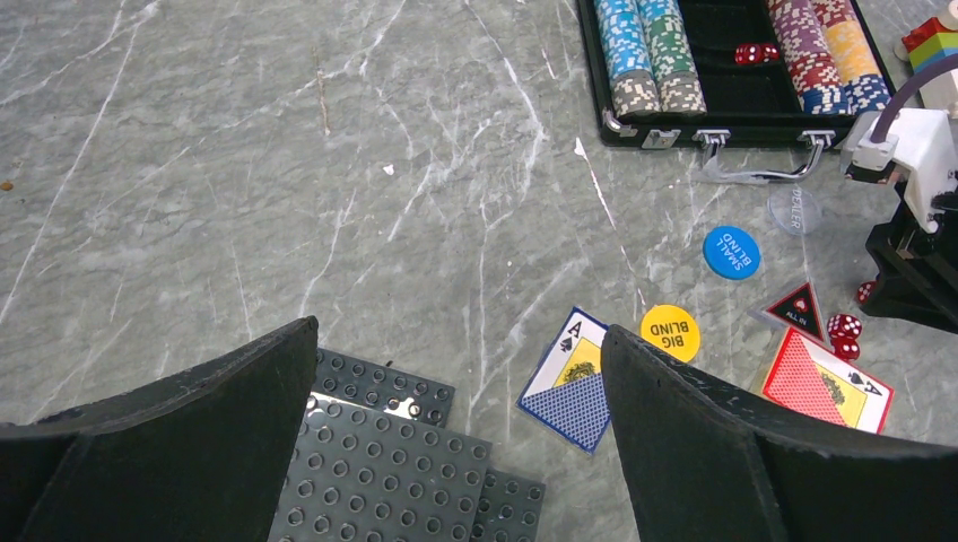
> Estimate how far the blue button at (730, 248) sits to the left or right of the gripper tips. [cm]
right: 22.7
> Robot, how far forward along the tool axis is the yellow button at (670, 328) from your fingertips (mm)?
138
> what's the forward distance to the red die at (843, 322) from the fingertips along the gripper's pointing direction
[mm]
146
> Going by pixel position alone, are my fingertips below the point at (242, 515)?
no
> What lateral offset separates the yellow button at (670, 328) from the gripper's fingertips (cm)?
right: 16.2
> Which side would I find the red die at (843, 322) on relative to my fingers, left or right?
right
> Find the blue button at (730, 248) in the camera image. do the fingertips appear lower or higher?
lower
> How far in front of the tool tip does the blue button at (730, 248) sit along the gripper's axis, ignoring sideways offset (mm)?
210
